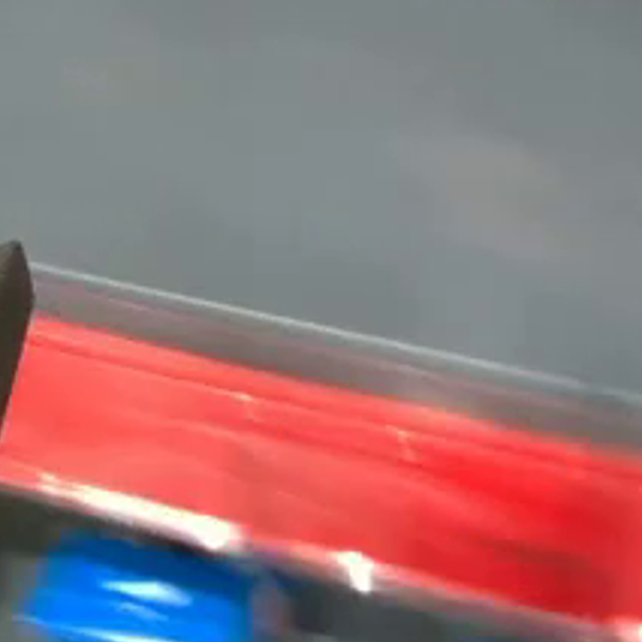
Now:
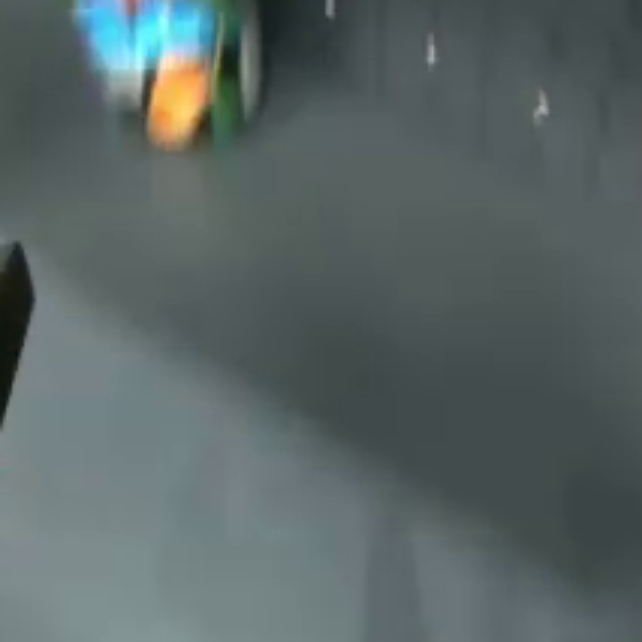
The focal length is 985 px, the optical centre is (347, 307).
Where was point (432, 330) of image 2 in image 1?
out of view
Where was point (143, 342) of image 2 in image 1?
out of view
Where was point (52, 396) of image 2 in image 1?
out of view
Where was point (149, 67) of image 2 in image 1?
out of view
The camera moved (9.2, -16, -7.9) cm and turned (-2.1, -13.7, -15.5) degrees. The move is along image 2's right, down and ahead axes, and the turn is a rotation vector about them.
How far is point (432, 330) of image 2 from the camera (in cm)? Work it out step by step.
Match in image 1: out of view, so can't triangulate
Depth by eye ≈ 37.5 cm
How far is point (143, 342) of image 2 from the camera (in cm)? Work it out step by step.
Match in image 1: out of view, so can't triangulate
Depth by eye ≈ 37.4 cm
